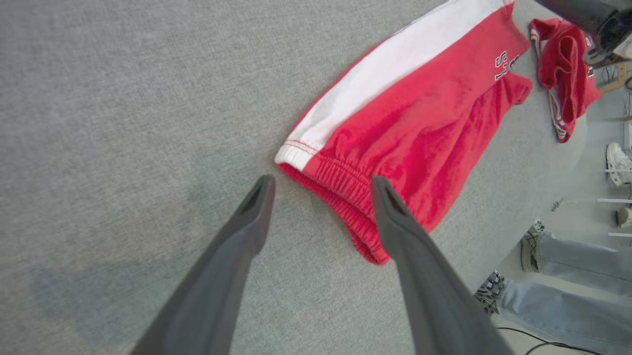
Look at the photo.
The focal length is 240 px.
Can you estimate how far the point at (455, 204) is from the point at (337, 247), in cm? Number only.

14.0

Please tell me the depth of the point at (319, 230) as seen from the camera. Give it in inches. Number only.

6.8

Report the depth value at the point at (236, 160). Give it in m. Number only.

0.152

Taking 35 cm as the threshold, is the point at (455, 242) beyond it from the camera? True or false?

false

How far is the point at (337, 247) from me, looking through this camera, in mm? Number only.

179

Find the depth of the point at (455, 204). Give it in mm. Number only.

239

